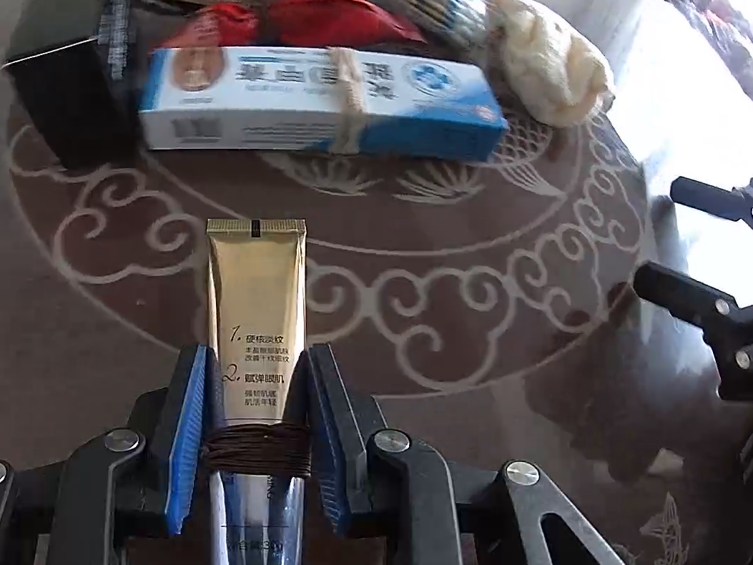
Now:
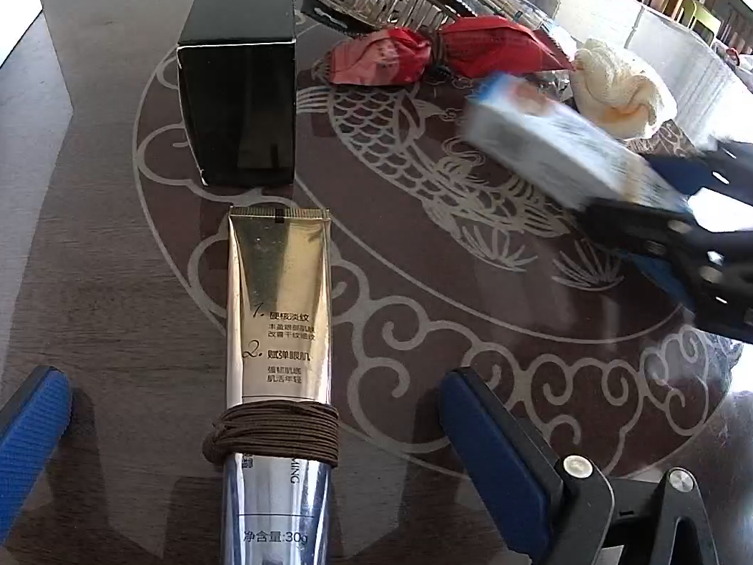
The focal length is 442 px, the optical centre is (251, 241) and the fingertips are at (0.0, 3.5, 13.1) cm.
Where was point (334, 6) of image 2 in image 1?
out of view
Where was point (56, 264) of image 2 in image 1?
out of view
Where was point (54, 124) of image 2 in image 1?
out of view
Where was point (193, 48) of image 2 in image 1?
[17, 63]
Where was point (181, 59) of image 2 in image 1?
[11, 72]
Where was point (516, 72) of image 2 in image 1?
[354, 40]
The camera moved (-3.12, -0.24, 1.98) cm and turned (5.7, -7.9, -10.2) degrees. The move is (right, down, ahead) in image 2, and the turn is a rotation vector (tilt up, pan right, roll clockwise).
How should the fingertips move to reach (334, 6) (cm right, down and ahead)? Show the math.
Match in image 1: out of view, so can't triangulate
Estimated depth: about 19.0 cm
Right of the camera: about 4.0 cm
Down from the camera: about -11.5 cm
From the fingertips = (right, down, depth) - fingertips = (4.0, -11.5, 19.0) - (0.0, 3.5, 13.1) = (4.0, -15.0, 5.9) cm
If I closed now, would that point be between the fingertips? no
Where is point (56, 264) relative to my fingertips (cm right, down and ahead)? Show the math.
Match in image 1: out of view, so can't triangulate
Estimated depth: about 13.8 cm
Right of the camera: about -6.6 cm
Down from the camera: about 0.8 cm
From the fingertips = (right, down, depth) - fingertips = (-6.6, 0.8, 13.8) - (0.0, 3.5, 13.1) = (-6.6, -2.7, 0.7) cm
If I closed now, would that point be between the fingertips? no
